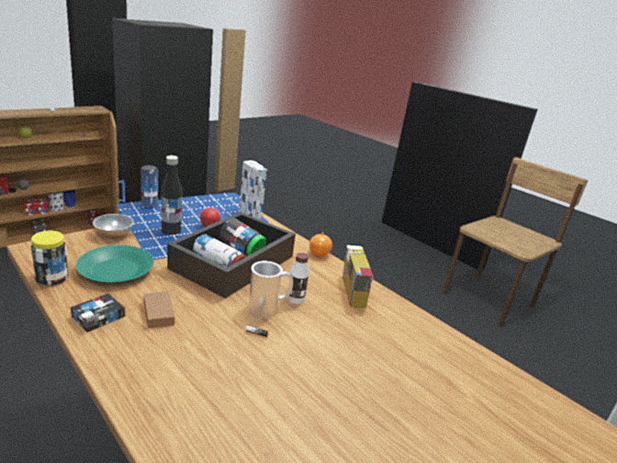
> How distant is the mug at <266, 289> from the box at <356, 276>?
0.23 m
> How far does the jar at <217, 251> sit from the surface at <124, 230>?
0.31 m
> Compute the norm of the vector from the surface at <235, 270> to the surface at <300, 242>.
0.37 m
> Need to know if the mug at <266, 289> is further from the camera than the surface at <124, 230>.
no
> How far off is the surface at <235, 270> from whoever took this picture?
1.15 m
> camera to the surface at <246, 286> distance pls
1.22 m
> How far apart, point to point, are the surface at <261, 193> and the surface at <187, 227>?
0.26 m
